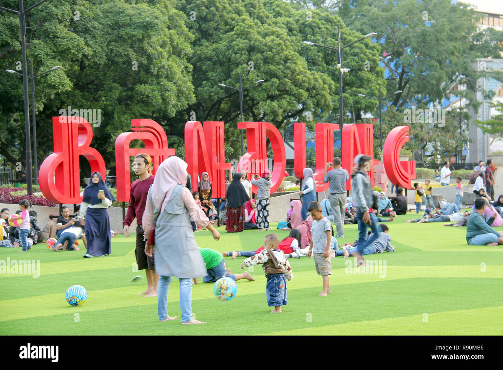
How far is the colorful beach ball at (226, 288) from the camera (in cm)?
689.1
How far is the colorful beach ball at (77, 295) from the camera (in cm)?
765.6
